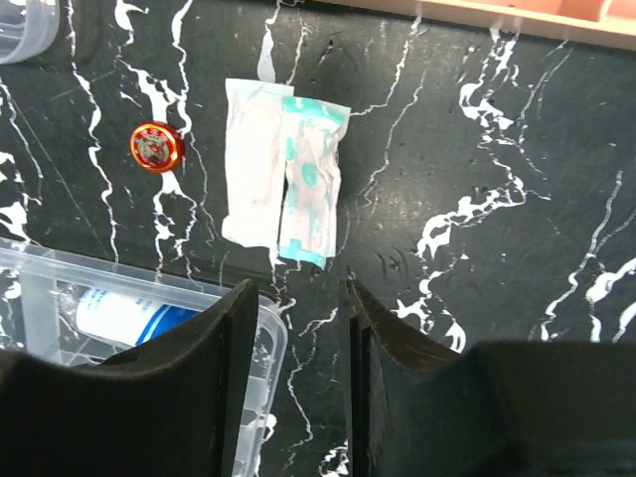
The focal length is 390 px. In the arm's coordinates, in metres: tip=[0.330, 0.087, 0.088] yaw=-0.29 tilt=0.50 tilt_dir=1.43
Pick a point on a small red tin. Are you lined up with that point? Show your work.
Small red tin: at (155, 141)
Where the gripper would land: (310, 226)
Error right in the image ≈ -0.078 m
Error up in the image ≈ 0.044 m
Image right, in the arm's axes = (cos(yaw), sin(yaw)) = (cos(-0.29), sin(-0.29)) = (0.958, -0.286)
Image up, in the arm's axes = (-sin(yaw), cos(yaw)) = (0.286, 0.958)
Move = error right × image right + error up × image up = -0.078 × (0.958, -0.286) + 0.044 × (0.286, 0.958) = (-0.062, 0.064) m
Goal = tip + move = (0.330, 0.087) + (-0.062, 0.064) = (0.268, 0.151) m
Distance to move = √((-0.062)² + 0.064²) = 0.089 m
Lined up (within 0.02 m)? 0.089 ≥ 0.02, so no
